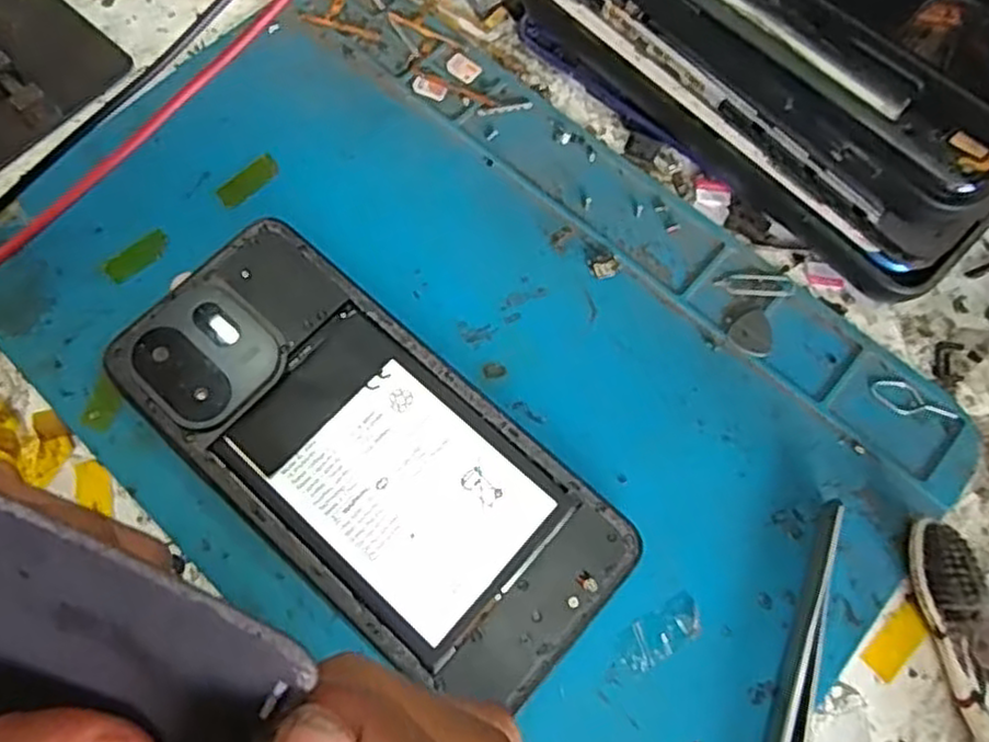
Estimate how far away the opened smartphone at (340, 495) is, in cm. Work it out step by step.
Opposite edges: (168, 292), (572, 644)
Physical size parallel to the image plane ≈ 16.3 cm
Size in pixels = √((572 − 168)² + (644 − 292)²) = 536 px
Focal length ≈ 760 px
Distance from the camera = focal length × physical size / size in pixels = 760 × 16.3 / 536 = 23.1 cm
